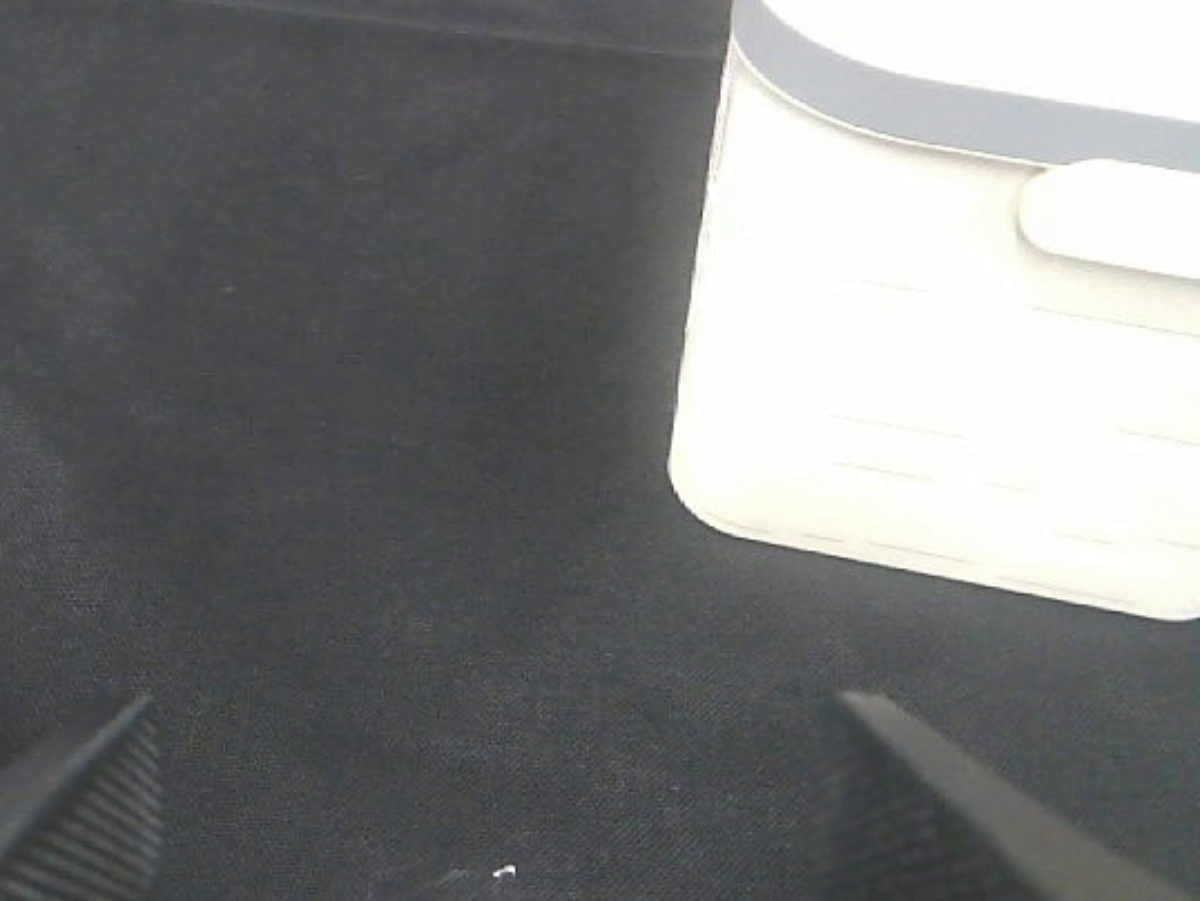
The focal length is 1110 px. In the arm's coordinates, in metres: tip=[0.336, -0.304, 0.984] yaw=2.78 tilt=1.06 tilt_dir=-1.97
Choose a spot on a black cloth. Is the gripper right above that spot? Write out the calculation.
Black cloth: at (266, 436)
Where the gripper would land: below the picture
Offset right in the picture ≈ -0.067 m
Offset up in the picture ≈ 0.262 m
Picture right, in the arm's axes = (cos(yaw), sin(yaw)) = (cos(2.78), sin(2.78)) = (-0.935, 0.354)
Picture up, in the arm's axes = (-sin(yaw), cos(yaw)) = (-0.354, -0.935)
Move = offset right × picture right + offset up × picture up = -0.067 × (-0.935, 0.354) + 0.262 × (-0.354, -0.935) = (-0.030, -0.269) m
Goal = tip + move = (0.336, -0.304) + (-0.030, -0.269) = (0.306, -0.573) m
Distance to move = √((-0.030)² + (-0.269)²) = 0.271 m
Lined up (within 0.02 m)? 0.271 ≥ 0.02, so no
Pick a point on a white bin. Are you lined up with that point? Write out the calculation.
White bin: at (933, 324)
Where the gripper would land: below the picture
Offset right in the picture ≈ 0.146 m
Offset up in the picture ≈ 0.196 m
Picture right, in the arm's axes = (cos(yaw), sin(yaw)) = (cos(2.78), sin(2.78)) = (-0.935, 0.354)
Picture up, in the arm's axes = (-sin(yaw), cos(yaw)) = (-0.354, -0.935)
Move = offset right × picture right + offset up × picture up = 0.146 × (-0.935, 0.354) + 0.196 × (-0.354, -0.935) = (-0.206, -0.132) m
Goal = tip + move = (0.336, -0.304) + (-0.206, -0.132) = (0.130, -0.436) m
Distance to move = √((-0.206)² + (-0.132)²) = 0.245 m
Lined up (within 0.02 m)? 0.245 ≥ 0.02, so no
